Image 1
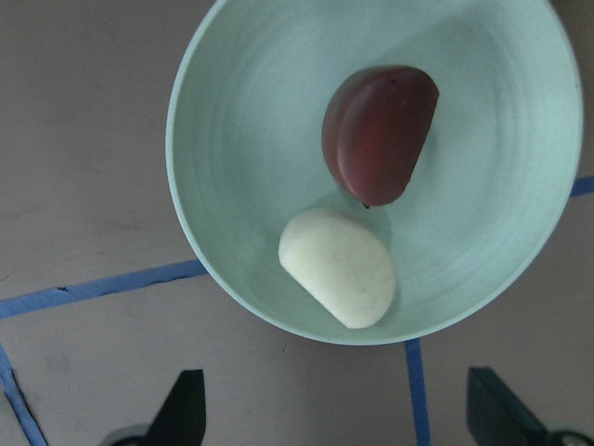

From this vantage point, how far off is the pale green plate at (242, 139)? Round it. 8 inches
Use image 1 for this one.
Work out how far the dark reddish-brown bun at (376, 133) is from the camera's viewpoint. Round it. 7 inches
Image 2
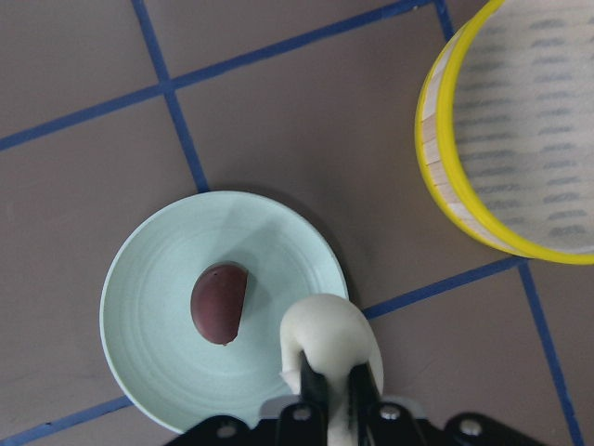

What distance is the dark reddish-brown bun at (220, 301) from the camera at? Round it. 13 inches
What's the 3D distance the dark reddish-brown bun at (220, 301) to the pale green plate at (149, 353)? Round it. 3 inches
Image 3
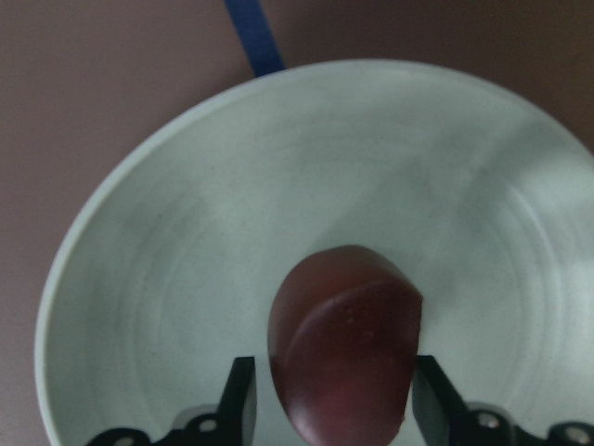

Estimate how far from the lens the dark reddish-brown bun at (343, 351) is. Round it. 5 inches
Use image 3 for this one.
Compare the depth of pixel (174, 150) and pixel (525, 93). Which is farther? pixel (525, 93)
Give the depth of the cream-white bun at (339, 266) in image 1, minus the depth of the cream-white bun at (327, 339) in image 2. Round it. 2 inches
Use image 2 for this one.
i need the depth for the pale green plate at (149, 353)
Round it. 14 inches
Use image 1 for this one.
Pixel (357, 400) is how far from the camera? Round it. 11 inches
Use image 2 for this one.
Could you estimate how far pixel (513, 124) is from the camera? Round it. 13 inches
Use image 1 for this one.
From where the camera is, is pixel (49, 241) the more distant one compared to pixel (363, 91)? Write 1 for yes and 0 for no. 1
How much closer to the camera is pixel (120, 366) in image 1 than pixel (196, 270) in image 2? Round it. 4 inches
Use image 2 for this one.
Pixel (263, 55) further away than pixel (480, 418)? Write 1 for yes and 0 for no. 1
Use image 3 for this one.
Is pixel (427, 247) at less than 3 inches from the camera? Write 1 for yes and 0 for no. 0
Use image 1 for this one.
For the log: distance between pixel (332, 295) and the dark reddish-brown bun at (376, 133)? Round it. 3 inches
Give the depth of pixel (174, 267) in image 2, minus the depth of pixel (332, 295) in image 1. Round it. 6 inches
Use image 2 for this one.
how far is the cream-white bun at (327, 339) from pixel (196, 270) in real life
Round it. 9 inches
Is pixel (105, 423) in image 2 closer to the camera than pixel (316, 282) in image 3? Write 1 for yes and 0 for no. 0
